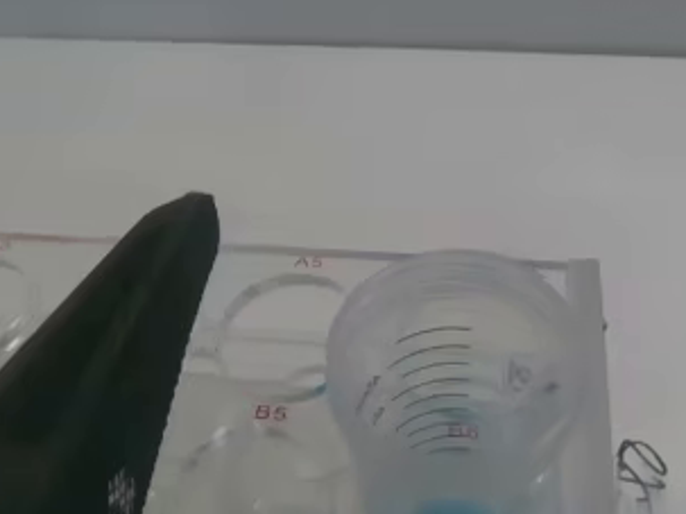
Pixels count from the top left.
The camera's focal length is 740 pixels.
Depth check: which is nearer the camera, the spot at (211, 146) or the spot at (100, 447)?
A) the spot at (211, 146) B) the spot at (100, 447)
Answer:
B
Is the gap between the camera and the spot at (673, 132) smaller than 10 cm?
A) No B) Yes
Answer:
A
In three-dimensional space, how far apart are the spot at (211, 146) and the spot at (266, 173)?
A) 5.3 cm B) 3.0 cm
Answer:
B
